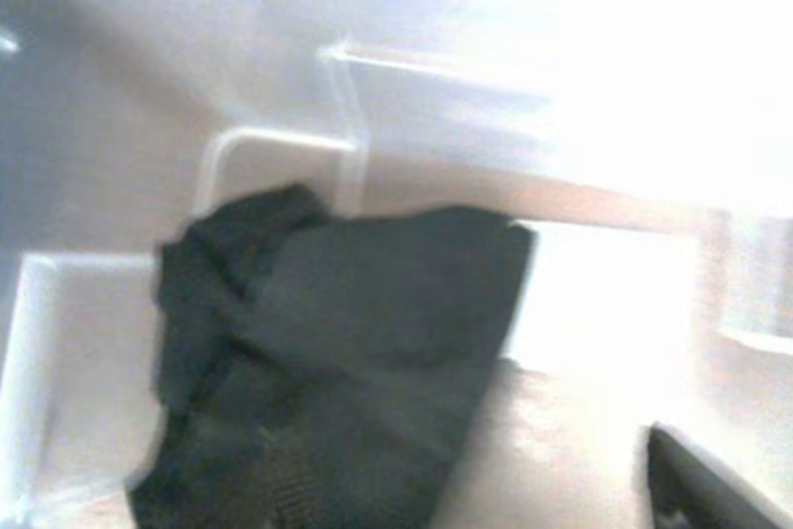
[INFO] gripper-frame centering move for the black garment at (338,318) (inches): left 2.0, then down 1.4
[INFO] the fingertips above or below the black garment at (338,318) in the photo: below
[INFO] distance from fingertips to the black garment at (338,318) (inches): 5.3
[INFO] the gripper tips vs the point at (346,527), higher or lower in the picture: higher
